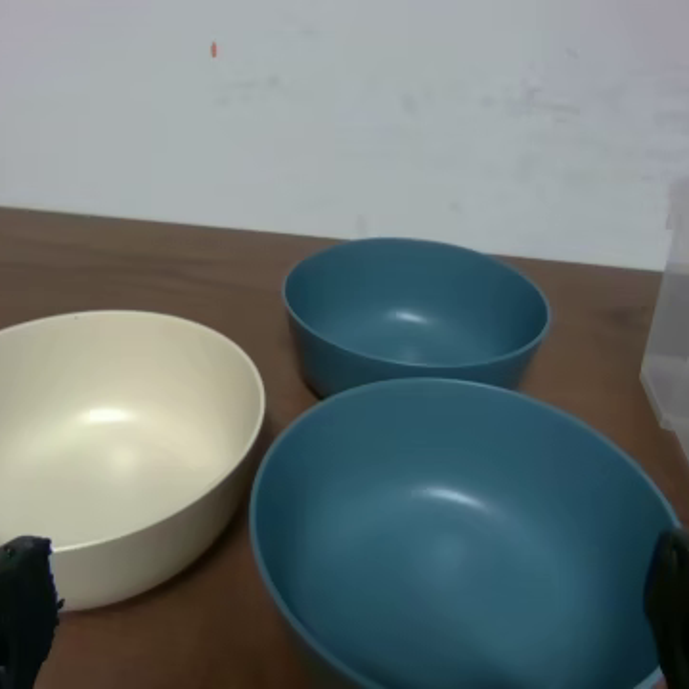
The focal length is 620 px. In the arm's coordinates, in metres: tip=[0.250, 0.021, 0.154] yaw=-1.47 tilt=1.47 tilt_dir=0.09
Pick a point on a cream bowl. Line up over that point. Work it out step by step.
Cream bowl: at (69, 433)
Spot straight below the gripper: below the picture
Gap right in the picture ≈ -0.141 m
Gap up in the picture ≈ 0.209 m
Picture right, in the arm's axes = (cos(yaw), sin(yaw)) = (cos(-1.47), sin(-1.47)) = (0.101, -0.995)
Picture up, in the arm's axes = (-sin(yaw), cos(yaw)) = (0.995, 0.101)
Move = gap right × picture right + gap up × picture up = -0.141 × (0.101, -0.995) + 0.209 × (0.995, 0.101) = (0.194, 0.161) m
Target = tip + move = (0.250, 0.021) + (0.194, 0.161) = (0.444, 0.182) m
Distance to move = √(0.194² + 0.161²) = 0.252 m
Lined up before the move (within 0.02 m)? 0.252 ≥ 0.02, so no
